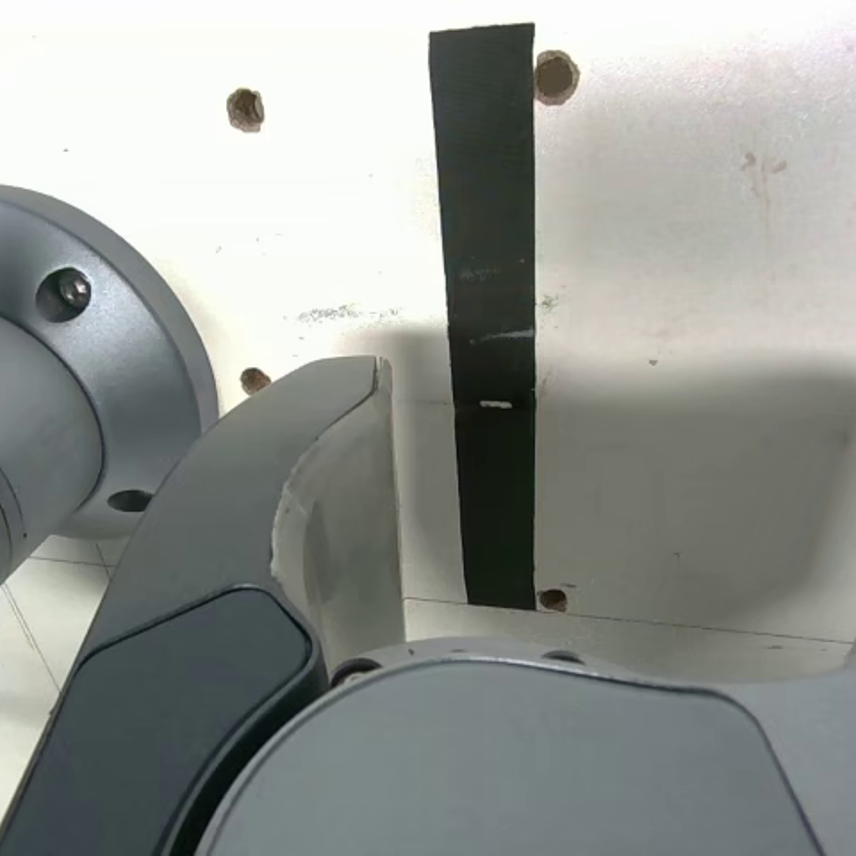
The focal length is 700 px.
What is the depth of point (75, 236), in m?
0.163
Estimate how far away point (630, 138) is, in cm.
13.4
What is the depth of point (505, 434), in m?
0.175
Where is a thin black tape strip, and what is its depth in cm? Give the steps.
Position in the image: (484, 320)
Edge pixels: (448, 317), (533, 316)
Apparent size = sqrt((533 - 448)^2 + (317 - 316)^2) = 85 px
Actual size: about 1.9 cm
Depth = focal length * actual size / apparent size = 700 * 1.9 / 85 = 15.6 cm
